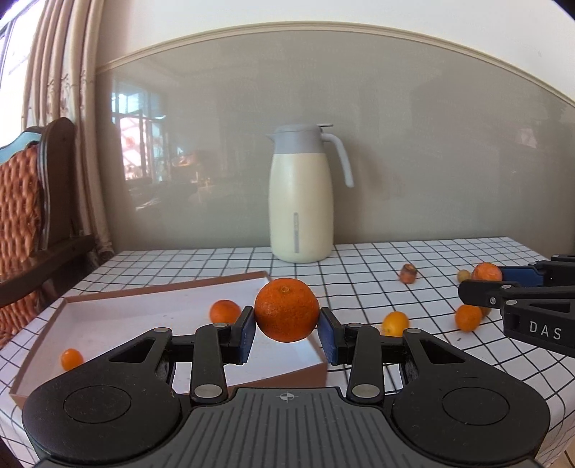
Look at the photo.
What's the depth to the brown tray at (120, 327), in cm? 32.0 centimeters
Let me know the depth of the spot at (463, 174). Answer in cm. 60.0 centimeters
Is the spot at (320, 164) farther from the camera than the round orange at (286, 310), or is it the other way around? the spot at (320, 164)
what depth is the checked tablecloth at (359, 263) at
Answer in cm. 52.3 centimeters
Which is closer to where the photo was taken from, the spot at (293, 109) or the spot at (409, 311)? the spot at (409, 311)
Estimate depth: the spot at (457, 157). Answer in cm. 58.7 centimeters
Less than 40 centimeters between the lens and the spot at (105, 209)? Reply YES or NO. NO
